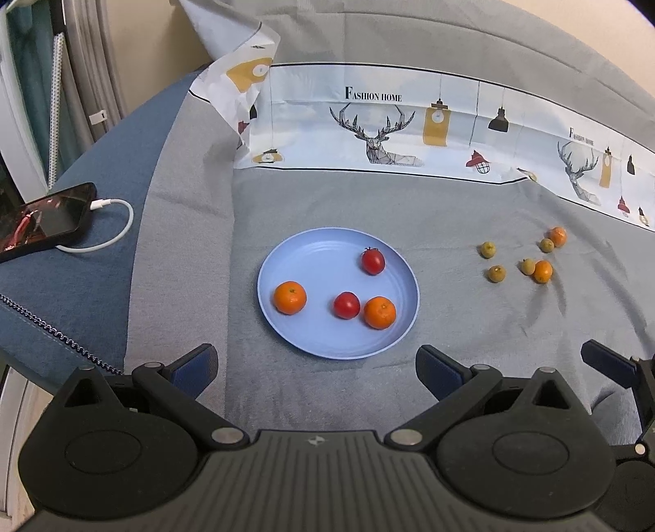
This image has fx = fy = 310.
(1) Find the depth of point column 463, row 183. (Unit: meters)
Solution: 0.549 m
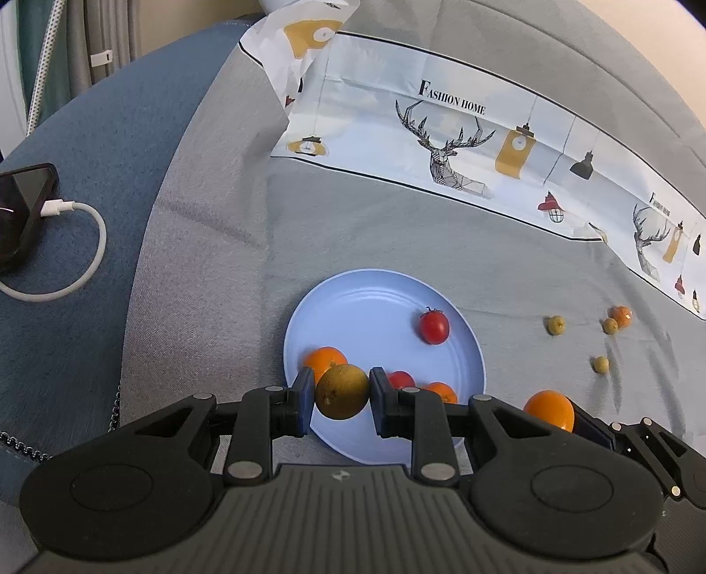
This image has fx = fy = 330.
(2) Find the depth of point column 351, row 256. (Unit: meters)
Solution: 0.363 m
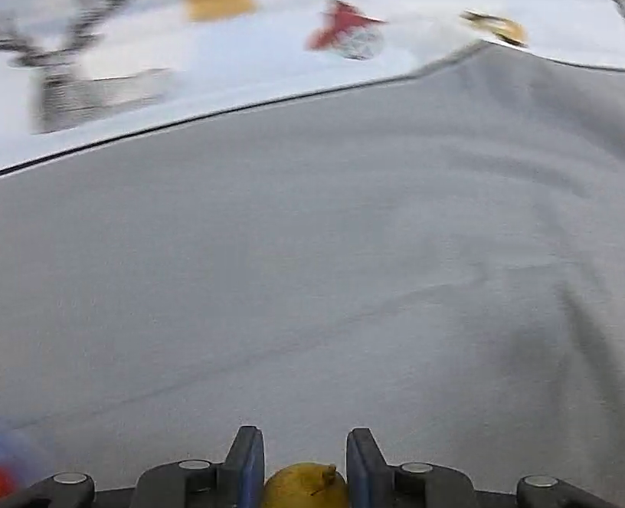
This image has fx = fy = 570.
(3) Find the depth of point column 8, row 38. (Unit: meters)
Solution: 0.420 m
